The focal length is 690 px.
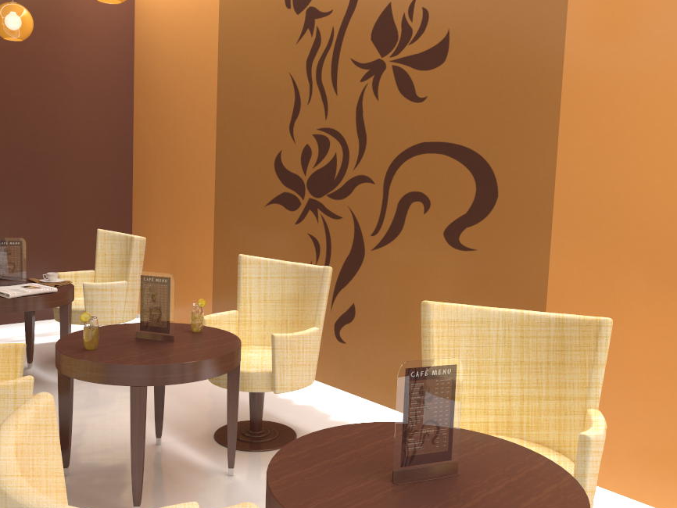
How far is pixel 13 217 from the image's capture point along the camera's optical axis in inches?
239

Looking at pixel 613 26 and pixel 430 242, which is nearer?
pixel 613 26

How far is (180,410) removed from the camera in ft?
14.4

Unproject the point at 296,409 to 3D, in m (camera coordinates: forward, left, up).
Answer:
(4.50, 0.27, -1.01)

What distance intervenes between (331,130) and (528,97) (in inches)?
58.8

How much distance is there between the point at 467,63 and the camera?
377 centimetres

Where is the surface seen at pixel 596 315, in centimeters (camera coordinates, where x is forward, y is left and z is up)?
(329, -121, -29)

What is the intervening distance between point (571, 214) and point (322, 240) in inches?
72.6

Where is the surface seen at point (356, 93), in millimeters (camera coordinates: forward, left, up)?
(4420, -112, 1025)

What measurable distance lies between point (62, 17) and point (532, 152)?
468cm

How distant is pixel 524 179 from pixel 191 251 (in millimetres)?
3349

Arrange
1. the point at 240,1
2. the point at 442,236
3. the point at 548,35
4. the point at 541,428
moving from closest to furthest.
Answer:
the point at 541,428, the point at 548,35, the point at 442,236, the point at 240,1

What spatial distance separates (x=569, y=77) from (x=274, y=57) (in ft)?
7.87

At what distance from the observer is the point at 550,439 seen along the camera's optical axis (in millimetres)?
2801

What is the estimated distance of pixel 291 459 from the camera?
2.02m

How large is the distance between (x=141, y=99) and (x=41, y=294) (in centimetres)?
275

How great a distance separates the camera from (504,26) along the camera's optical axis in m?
3.59

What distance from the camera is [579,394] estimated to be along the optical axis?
2.69 m

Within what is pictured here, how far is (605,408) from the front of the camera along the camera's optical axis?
10.7 ft

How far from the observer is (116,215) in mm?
6737

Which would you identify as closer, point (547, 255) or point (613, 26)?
point (613, 26)

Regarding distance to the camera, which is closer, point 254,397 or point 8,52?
point 254,397

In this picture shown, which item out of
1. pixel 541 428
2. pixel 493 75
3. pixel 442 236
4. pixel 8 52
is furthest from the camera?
pixel 8 52
